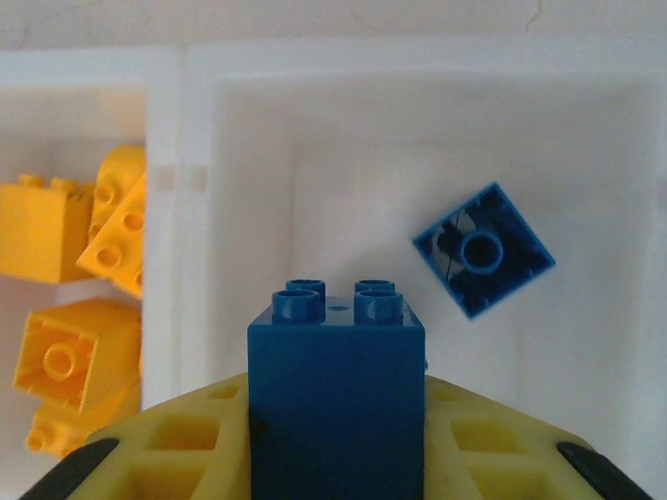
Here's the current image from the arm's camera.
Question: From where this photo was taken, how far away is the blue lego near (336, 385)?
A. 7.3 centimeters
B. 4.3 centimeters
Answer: A.

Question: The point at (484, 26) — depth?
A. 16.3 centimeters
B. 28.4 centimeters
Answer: A.

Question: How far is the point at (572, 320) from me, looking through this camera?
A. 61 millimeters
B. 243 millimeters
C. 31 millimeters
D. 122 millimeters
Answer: D.

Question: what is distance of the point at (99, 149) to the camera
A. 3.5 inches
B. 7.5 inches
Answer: B.

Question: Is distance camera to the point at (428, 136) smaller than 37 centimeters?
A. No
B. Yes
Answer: B.

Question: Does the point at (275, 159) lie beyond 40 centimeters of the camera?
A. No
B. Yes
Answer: A.

